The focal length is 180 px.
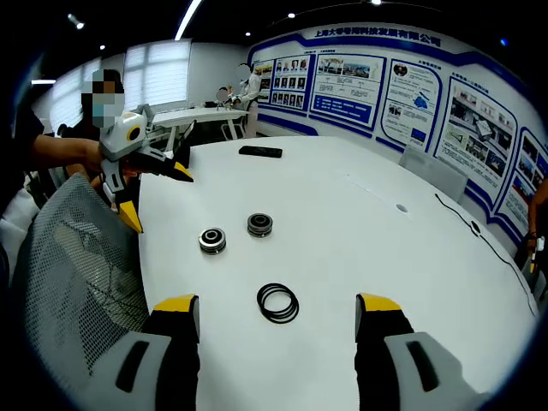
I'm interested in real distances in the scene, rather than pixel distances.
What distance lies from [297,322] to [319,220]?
210 millimetres

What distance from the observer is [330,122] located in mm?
2394

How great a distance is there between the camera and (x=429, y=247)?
31.1 cm

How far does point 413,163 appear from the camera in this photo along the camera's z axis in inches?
31.99

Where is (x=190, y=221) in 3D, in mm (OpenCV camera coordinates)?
(-158, 17, 302)

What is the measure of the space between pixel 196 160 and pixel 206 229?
0.375 meters

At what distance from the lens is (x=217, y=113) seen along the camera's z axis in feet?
5.677

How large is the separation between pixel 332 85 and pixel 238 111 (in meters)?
1.430

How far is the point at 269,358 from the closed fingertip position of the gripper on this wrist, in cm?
9.3

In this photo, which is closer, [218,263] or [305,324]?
[305,324]

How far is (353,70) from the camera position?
1.720m

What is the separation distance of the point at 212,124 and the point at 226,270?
8.845 ft

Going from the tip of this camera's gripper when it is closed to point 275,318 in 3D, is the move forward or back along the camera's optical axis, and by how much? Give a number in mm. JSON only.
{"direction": "forward", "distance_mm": 59}

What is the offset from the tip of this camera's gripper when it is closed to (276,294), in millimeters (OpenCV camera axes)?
(-5, 43, 87)

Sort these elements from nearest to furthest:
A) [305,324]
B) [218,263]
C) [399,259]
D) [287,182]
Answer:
[305,324] → [218,263] → [399,259] → [287,182]

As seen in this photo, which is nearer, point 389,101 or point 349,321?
point 349,321

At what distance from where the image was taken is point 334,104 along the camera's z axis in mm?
2212

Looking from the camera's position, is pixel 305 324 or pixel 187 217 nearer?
pixel 305 324

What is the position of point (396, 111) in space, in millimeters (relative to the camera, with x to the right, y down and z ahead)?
(1396, -1183, 1557)

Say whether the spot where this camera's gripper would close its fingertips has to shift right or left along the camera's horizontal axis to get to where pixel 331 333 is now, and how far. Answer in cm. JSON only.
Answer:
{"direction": "right", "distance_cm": 6.0}

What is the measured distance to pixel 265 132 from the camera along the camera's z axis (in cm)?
369.8

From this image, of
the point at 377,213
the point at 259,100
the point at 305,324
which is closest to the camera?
the point at 305,324

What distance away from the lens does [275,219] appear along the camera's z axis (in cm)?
33.8

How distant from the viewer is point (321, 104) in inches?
93.54

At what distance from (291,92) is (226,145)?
2.780 m

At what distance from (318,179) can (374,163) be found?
18.62 inches

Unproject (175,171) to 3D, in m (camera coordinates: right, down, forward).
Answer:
(-0.184, -0.073, 0.287)
